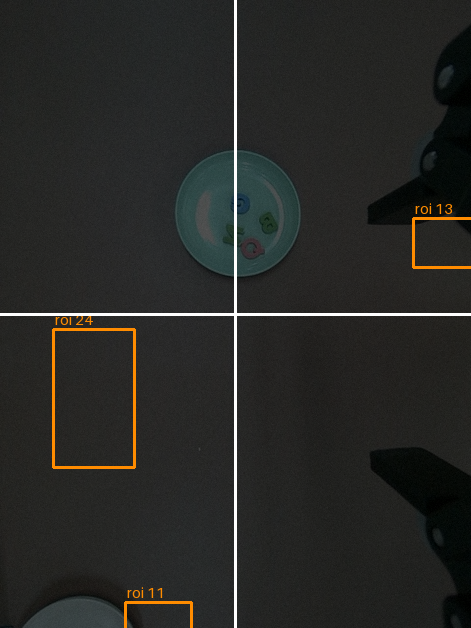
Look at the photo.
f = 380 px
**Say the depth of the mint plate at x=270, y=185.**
61.6 cm

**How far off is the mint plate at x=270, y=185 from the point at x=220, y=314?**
22.4 cm

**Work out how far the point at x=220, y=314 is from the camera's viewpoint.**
62.2 cm

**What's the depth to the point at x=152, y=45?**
60.2 cm

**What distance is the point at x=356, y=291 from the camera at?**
63.8 cm

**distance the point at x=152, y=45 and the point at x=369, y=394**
67.4 cm

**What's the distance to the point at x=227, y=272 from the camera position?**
59.9 cm

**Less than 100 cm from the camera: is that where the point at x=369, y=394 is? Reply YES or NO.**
YES

